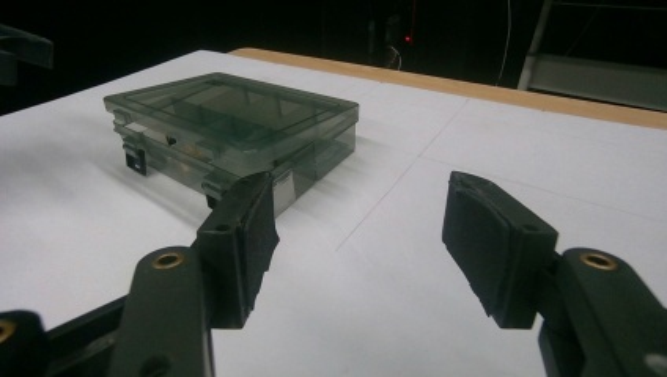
<question>Is the point at 557,62 in excess of 2200 millimeters from the lens? Yes or no?</question>
<answer>No</answer>
<question>Looking at this photo, what's the depth of the point at 345,248? (in mm) Roughly is fine. Tell me briefly.</question>
<answer>The camera depth at the point at 345,248 is 230 millimeters.</answer>
<question>For this image, is the point at 356,38 less than 4000 millimeters away from the camera? Yes or no?</question>
<answer>Yes</answer>
<question>In terms of depth, which comes first from the camera: the point at 120,88 or the point at 592,128? Answer in a sentence.</question>
<answer>Checking the point at 120,88 against the point at 592,128, the one with less depth is the point at 592,128.</answer>
<question>Could you work out the distance between the point at 557,62 and the point at 433,248? (in mm) Roughly is fine. Answer in a sentence.</question>
<answer>The actual distance between the point at 557,62 and the point at 433,248 is close to 1530 millimeters.</answer>
<question>I'd like the distance from the camera to the point at 372,168. (in mm) Roughly is fine. Tell me briefly.</question>
<answer>The point at 372,168 is at a depth of 304 millimeters.</answer>
<question>Guess how far the point at 433,248 is from the lens. (in mm) Roughly is fine. Answer in a sentence.</question>
<answer>Seen from the camera, the point at 433,248 lies at a depth of 226 millimeters.</answer>
<question>What's the straight distance from the point at 356,38 over to the point at 592,128? (in mm) Roughly is fine. Answer in a sentence.</question>
<answer>Between the point at 356,38 and the point at 592,128, the distance is 1432 millimeters.</answer>
